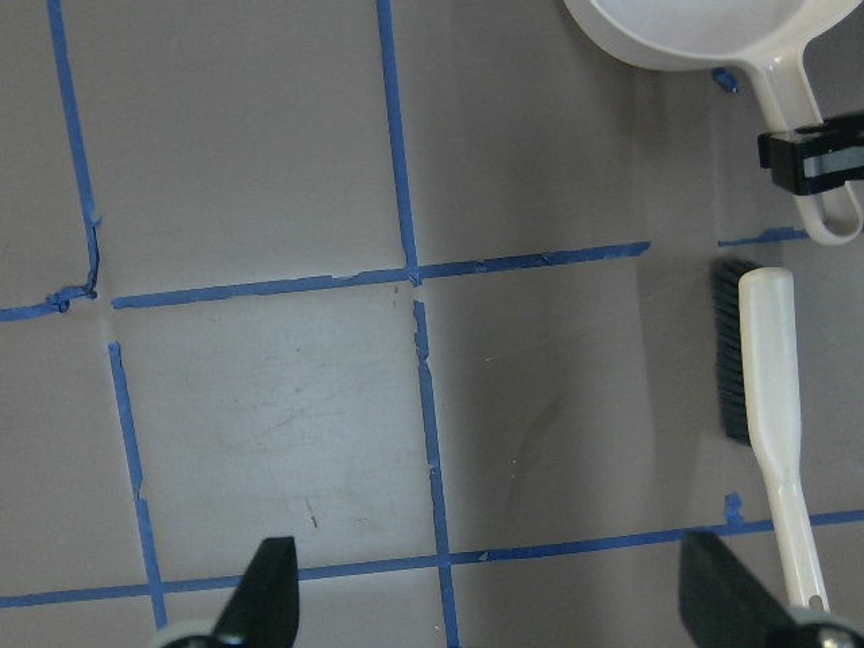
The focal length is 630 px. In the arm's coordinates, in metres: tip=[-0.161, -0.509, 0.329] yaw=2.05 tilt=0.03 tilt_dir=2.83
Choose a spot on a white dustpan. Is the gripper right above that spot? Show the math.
White dustpan: pixel (760, 37)
Spot straight below the gripper: (447, 358)
Error right in the picture ≈ 0.229 m
Error up in the picture ≈ 0.231 m
Picture right, in the arm's axes = (cos(yaw), sin(yaw)) = (cos(2.05), sin(2.05)) = (-0.461, 0.887)
Picture up, in the arm's axes = (-sin(yaw), cos(yaw)) = (-0.887, -0.461)
Move = error right × picture right + error up × picture up = 0.229 × (-0.461, 0.887) + 0.231 × (-0.887, -0.461) = (-0.310, 0.097) m
Target = tip + move = (-0.161, -0.509) + (-0.310, 0.097) = (-0.471, -0.412) m
Distance to move = √((-0.310)² + 0.097²) = 0.325 m
Lined up (within 0.02 m)? 0.325 ≥ 0.02, so no
